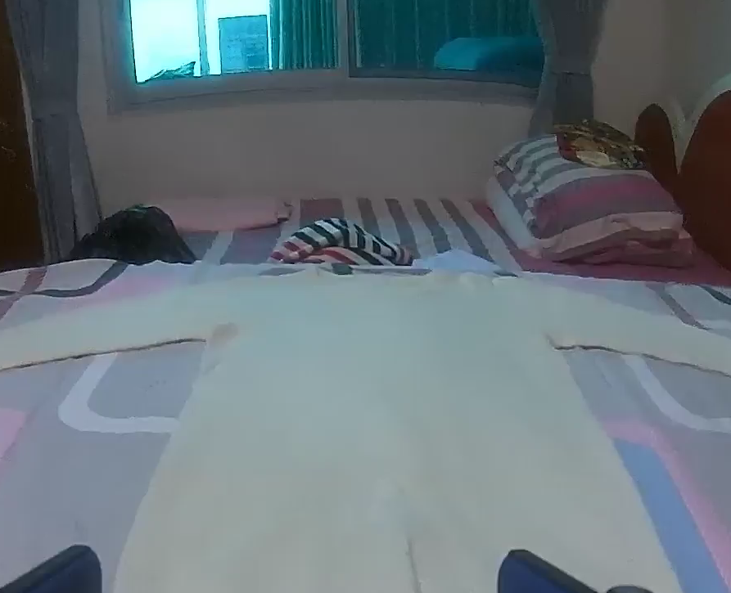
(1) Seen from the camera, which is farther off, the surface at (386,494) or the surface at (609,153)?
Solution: The surface at (609,153).
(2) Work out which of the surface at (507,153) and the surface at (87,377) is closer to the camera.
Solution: The surface at (87,377).
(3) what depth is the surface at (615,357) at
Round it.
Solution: 61 centimeters.
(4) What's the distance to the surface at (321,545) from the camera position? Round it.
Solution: 36 centimeters.
